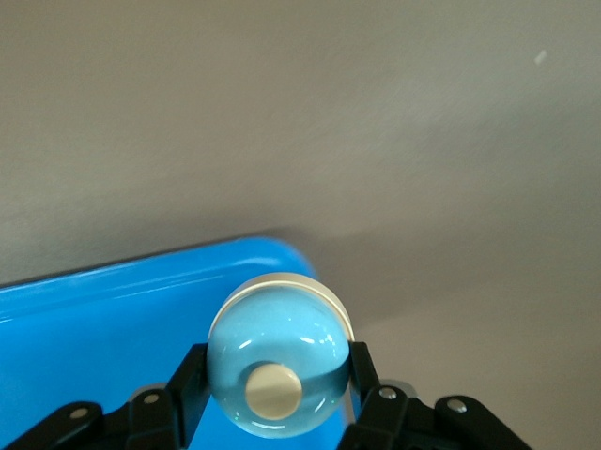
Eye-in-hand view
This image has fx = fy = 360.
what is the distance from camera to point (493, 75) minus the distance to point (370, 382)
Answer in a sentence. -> The extra depth of point (493, 75) over point (370, 382) is 11.2 centimetres.
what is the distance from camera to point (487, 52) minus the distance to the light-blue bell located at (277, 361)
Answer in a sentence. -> The extra depth of point (487, 52) over the light-blue bell located at (277, 361) is 10.3 centimetres.
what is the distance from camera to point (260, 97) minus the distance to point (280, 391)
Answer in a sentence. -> The extra depth of point (260, 97) over point (280, 391) is 10.2 centimetres.
